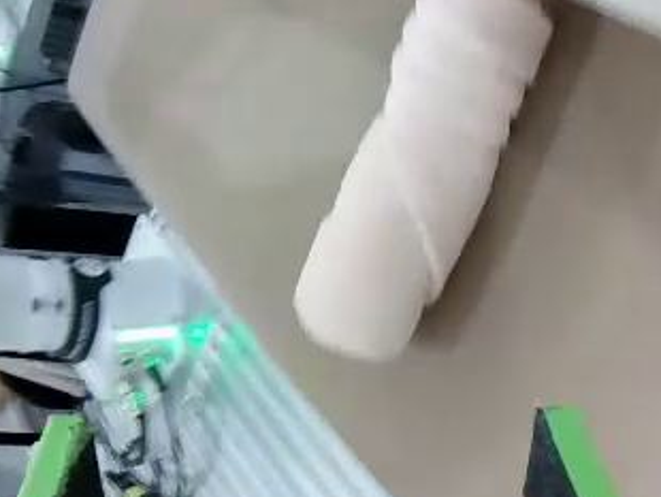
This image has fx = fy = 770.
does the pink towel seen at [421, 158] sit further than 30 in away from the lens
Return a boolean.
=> False
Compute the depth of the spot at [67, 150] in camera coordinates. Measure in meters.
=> 2.19 m
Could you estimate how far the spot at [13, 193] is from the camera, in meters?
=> 2.08 m
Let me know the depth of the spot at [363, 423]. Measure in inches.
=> 19 in
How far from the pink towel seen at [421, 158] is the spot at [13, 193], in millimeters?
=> 1947 mm
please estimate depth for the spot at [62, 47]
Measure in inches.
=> 74 in
